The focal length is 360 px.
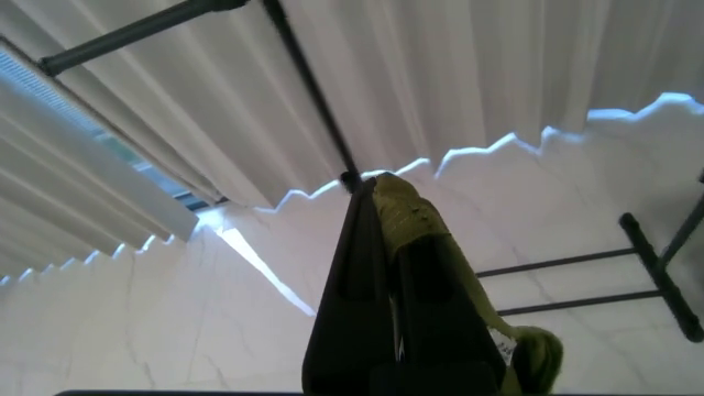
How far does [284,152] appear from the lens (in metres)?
1.561

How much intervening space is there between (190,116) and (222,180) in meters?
0.434

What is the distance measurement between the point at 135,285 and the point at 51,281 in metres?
0.702

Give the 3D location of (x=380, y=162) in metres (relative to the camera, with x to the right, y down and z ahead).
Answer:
(0.132, -0.177, 1.633)

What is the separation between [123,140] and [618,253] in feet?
6.227

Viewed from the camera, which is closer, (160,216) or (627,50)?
(627,50)

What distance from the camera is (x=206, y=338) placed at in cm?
151.8

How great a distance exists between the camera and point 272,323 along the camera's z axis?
4.758 ft

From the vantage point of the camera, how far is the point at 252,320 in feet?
4.890

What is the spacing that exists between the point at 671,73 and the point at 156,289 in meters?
2.368

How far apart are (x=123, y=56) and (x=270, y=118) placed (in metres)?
0.517

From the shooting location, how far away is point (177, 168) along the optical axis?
164.6cm

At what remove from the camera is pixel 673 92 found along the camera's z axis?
1358 millimetres

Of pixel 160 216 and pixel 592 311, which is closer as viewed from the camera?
pixel 592 311

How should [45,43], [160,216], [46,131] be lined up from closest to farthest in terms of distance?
[45,43]
[46,131]
[160,216]

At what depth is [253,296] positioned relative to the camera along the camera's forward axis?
1557mm

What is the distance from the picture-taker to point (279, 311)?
57.95 inches

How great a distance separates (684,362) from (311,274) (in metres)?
1.206

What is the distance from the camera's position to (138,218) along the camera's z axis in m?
1.803

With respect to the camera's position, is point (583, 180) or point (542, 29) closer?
point (542, 29)

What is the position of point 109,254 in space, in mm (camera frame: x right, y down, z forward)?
(-1382, 306, 2020)

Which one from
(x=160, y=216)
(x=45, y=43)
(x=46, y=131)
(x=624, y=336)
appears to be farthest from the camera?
(x=160, y=216)

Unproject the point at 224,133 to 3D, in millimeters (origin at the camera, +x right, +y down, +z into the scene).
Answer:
(-520, -278, 1467)
